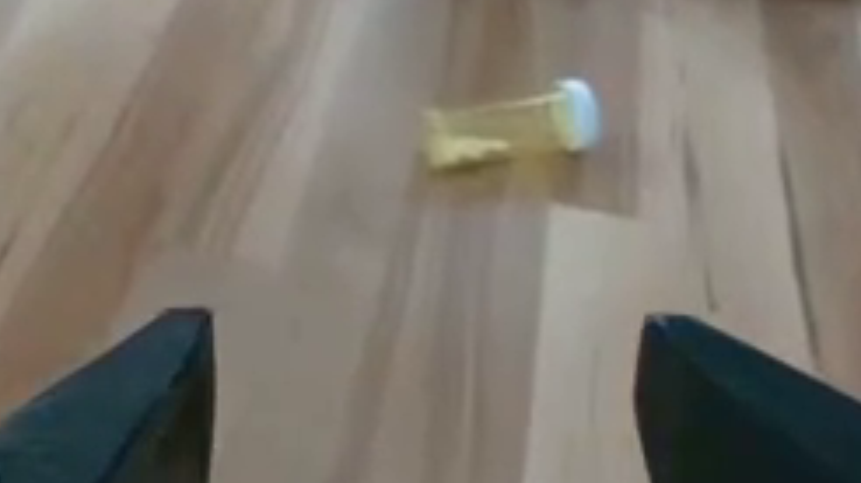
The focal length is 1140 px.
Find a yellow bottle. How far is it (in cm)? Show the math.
Pixel: (512, 131)
Edge pixels: (425, 137), (598, 112)
Size in pixels = √((598 − 425)² + (137 − 112)²) = 175 px
Actual size ≈ 6.3 cm
Distance = focal length × actual size / size in pixels = 1140 × 6.3 / 175 = 41.0 cm
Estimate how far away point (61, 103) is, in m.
0.422
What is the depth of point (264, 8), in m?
0.476
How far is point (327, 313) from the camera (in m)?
0.359
